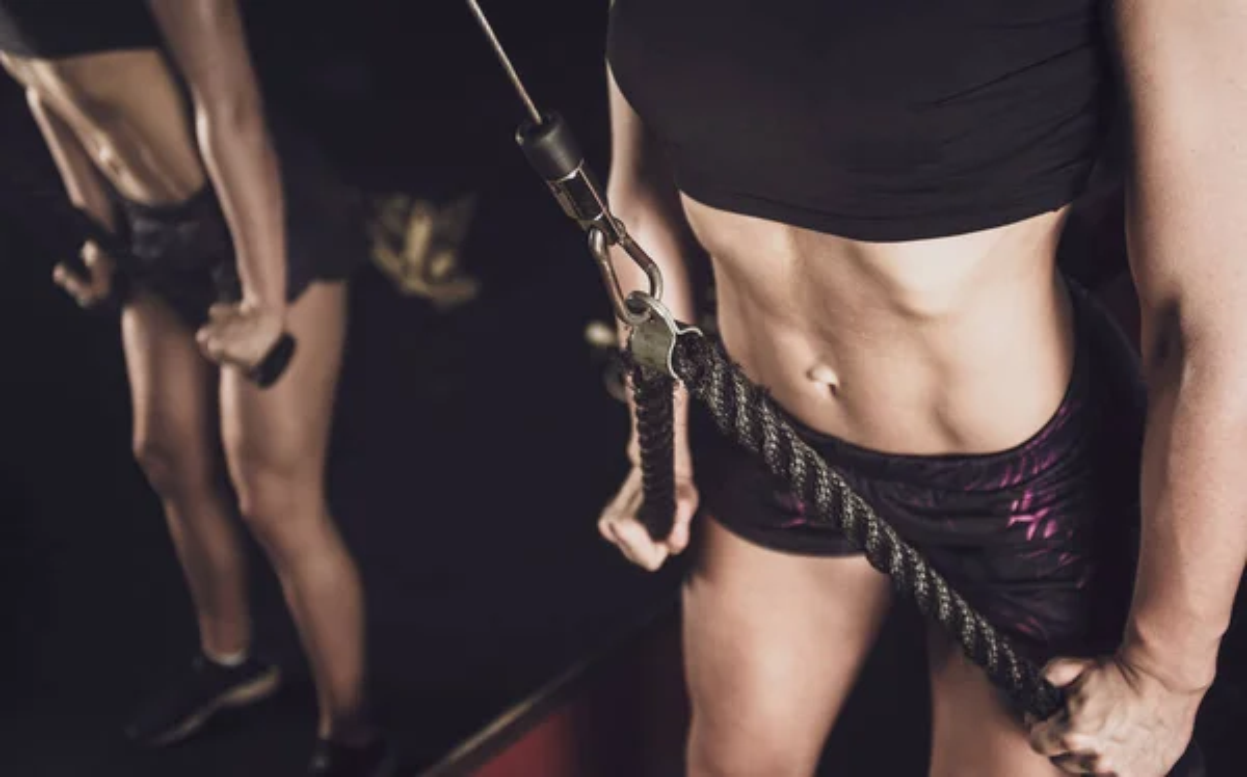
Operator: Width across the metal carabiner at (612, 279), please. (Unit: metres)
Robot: The span of the metal carabiner at (612, 279) from edge to edge is 0.04 m.
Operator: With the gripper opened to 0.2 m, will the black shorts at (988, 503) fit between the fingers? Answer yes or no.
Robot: No
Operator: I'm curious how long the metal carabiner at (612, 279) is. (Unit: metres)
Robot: Taking its longest dimension, the metal carabiner at (612, 279) measures about 0.08 m.
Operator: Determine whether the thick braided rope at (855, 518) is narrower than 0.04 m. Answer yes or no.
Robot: Yes
